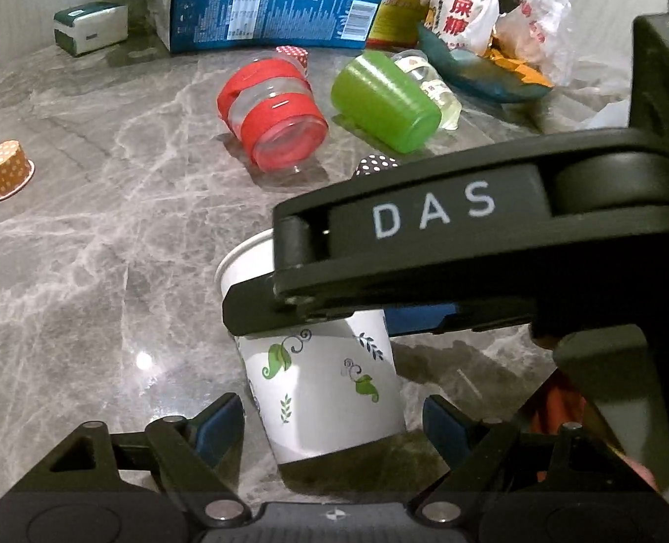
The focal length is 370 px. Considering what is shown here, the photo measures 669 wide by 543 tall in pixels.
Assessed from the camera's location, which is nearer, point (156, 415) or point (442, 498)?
point (442, 498)

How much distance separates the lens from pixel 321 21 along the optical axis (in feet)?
1.47

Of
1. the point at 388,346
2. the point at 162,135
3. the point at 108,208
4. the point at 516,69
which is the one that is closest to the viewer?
the point at 388,346

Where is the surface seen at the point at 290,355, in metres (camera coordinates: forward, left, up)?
(0.116, 0.014, -0.027)

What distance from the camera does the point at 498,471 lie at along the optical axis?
0.07 m

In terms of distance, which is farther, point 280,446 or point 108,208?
point 108,208

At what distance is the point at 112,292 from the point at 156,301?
27 millimetres

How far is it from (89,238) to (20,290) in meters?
0.05

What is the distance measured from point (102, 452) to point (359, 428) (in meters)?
0.08

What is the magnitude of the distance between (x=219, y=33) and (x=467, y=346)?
1.517ft

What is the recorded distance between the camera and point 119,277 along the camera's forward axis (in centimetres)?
17.6

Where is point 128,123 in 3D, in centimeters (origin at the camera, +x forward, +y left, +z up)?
(26.5, 17.6, 13.5)

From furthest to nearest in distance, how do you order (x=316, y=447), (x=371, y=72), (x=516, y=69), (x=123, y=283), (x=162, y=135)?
1. (x=516, y=69)
2. (x=371, y=72)
3. (x=162, y=135)
4. (x=123, y=283)
5. (x=316, y=447)

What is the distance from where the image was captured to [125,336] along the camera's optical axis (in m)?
0.16

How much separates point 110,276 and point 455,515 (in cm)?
19.5

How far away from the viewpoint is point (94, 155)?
0.23 metres

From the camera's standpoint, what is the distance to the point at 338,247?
62 millimetres

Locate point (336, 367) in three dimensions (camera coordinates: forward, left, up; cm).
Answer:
(11.4, -0.1, -3.0)

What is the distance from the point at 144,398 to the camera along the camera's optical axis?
0.467 ft

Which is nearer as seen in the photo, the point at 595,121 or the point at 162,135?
the point at 162,135

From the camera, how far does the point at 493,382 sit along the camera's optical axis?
7.67 inches

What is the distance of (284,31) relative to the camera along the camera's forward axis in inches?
17.09

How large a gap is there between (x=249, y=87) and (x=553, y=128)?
19.17 inches
